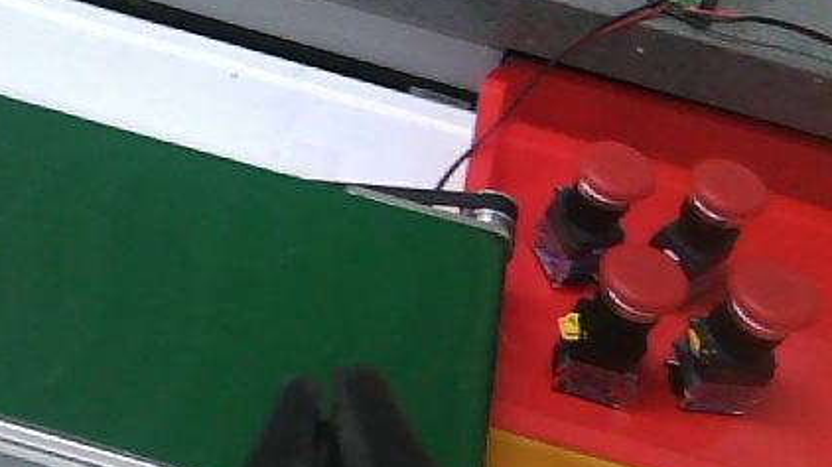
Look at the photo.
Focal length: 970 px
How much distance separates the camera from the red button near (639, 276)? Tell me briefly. About 418 mm.
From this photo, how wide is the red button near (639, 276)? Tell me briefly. 35 mm or so.
